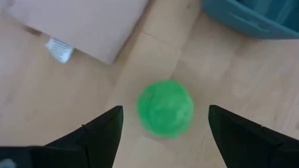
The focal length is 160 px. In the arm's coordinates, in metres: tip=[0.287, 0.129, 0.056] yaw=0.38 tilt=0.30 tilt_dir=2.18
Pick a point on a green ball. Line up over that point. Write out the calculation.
Green ball: pixel (165, 109)
Going straight down, the gripper lands at: (164, 108)
Offset right in the image ≈ 0.001 m
Offset up in the image ≈ -0.001 m
Image right, in the arm's axes = (cos(yaw), sin(yaw)) = (cos(0.38), sin(0.38)) = (0.929, 0.371)
Image up, in the arm's axes = (-sin(yaw), cos(yaw)) = (-0.371, 0.929)
Move = offset right × image right + offset up × image up = 0.001 × (0.929, 0.371) + (-0.001) × (-0.371, 0.929) = (0.001, -0.001) m
Goal = tip + move = (0.287, 0.129) + (0.001, -0.001) = (0.288, 0.128) m
Distance to move = √(0.001² + (-0.001)²) = 0.001 m
Lined up already (within 0.02 m)? 0.001 < 0.02, so yes
